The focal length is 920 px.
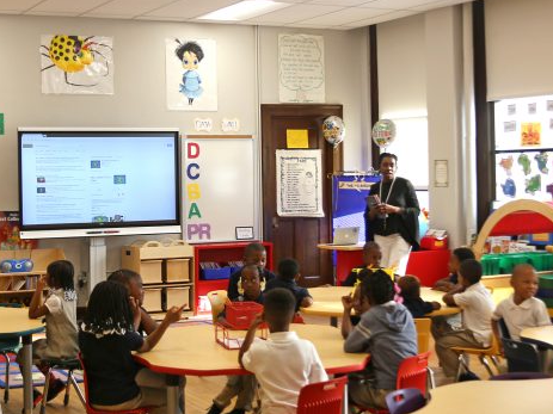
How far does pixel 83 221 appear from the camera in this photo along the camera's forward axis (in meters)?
9.39

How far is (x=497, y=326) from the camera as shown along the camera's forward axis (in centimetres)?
552

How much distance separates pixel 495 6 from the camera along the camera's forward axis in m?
9.65

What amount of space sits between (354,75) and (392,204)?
2.58 meters

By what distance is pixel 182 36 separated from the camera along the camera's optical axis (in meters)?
10.2

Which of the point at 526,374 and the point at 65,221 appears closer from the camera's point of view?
the point at 526,374

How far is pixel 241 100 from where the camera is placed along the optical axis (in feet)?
34.6

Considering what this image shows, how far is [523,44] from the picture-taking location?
30.6 feet

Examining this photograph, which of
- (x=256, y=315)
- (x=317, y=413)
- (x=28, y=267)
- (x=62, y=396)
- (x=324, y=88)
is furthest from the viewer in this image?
(x=324, y=88)

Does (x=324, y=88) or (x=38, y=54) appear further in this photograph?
(x=324, y=88)

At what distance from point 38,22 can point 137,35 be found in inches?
44.1

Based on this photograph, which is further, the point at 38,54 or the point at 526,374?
the point at 38,54

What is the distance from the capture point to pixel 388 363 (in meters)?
4.80

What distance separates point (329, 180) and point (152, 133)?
96.8 inches

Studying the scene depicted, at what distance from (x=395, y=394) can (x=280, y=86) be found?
7282mm

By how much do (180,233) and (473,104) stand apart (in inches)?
134

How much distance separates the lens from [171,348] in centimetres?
501

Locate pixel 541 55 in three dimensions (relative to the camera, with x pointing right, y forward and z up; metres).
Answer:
(2.52, 9.16, 1.46)

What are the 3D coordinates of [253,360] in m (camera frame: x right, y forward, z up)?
(-0.11, 4.33, -0.72)

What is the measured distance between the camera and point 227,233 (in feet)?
34.5

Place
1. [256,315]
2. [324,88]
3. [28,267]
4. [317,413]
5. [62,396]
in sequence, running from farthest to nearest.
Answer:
[324,88]
[28,267]
[62,396]
[256,315]
[317,413]

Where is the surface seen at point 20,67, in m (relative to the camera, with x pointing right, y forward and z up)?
(-2.65, 9.24, 1.45)

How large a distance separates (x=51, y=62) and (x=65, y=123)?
658mm
